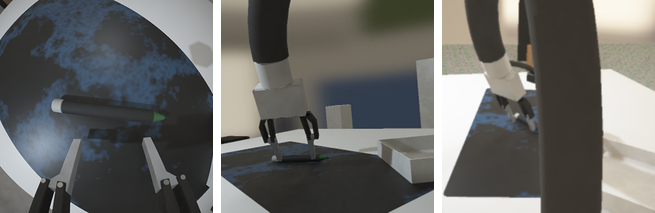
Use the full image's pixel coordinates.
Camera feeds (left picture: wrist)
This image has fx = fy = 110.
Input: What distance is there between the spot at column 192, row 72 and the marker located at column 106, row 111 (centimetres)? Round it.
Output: Approx. 14 centimetres.
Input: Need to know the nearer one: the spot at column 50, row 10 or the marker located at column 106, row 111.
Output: The marker located at column 106, row 111.
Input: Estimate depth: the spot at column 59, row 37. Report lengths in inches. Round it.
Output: Approx. 5 inches.
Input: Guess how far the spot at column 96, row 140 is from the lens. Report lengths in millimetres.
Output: Approx. 122 millimetres.
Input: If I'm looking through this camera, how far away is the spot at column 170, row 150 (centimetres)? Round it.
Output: Approx. 12 centimetres.
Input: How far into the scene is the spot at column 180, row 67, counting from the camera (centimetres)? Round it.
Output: Approx. 12 centimetres.
